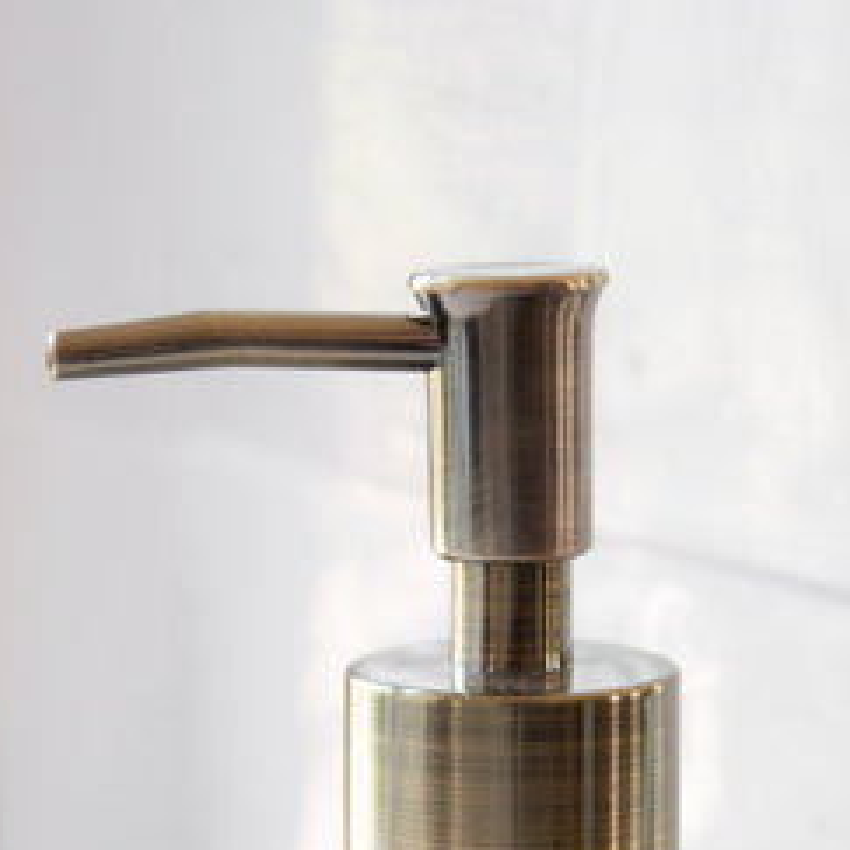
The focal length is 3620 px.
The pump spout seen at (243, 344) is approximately 0.5 centimeters in width.
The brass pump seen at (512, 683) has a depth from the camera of 37.5 centimeters.
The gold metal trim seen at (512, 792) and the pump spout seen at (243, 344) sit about 5.4 centimeters from each other.
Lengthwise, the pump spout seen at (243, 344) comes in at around 4.0 centimeters.
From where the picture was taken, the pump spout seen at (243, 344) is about 37.4 centimeters away.
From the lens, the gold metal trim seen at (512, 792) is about 36.9 centimeters away.
